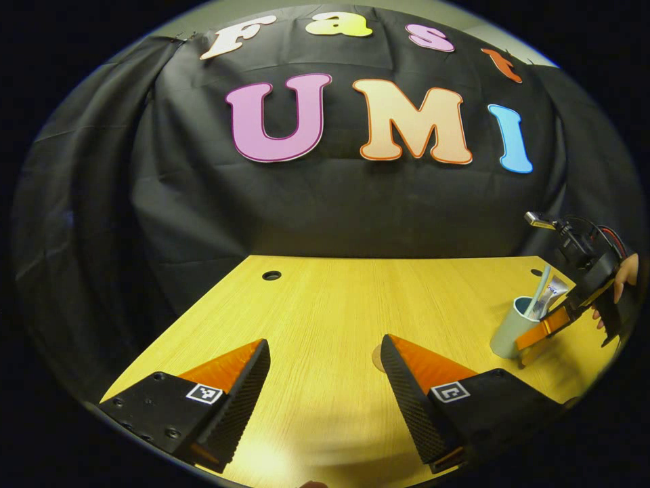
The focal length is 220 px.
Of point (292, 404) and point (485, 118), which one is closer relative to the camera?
point (292, 404)

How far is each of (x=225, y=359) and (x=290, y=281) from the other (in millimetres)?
443

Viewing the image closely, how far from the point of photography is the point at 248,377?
0.291ft

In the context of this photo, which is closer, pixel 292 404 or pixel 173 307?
pixel 292 404

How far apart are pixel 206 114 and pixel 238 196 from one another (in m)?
0.334

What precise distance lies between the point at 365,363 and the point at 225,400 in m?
0.272

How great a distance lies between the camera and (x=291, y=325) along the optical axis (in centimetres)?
37.9

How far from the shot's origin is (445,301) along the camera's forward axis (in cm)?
42.2

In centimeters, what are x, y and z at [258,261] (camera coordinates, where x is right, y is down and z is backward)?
(-21.0, 6.2, -66.3)

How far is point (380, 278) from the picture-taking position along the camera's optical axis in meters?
0.542

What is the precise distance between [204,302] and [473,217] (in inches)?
32.06

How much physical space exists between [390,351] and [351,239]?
0.528 metres

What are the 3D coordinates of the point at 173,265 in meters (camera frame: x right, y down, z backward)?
(-0.565, 0.087, -0.664)

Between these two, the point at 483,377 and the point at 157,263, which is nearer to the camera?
the point at 483,377

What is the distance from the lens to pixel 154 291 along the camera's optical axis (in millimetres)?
662

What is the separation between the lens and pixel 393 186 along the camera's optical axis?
1.863 ft

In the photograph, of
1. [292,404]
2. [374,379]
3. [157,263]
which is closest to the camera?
[292,404]

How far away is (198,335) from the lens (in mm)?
330

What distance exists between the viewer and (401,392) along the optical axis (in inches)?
3.38

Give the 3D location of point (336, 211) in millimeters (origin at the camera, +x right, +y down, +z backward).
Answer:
(33, -103, -605)

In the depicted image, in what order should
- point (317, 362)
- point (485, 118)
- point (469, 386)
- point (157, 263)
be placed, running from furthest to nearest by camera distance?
point (157, 263), point (485, 118), point (317, 362), point (469, 386)

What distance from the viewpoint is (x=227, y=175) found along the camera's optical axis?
0.563 m

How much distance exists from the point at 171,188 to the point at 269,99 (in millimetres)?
440
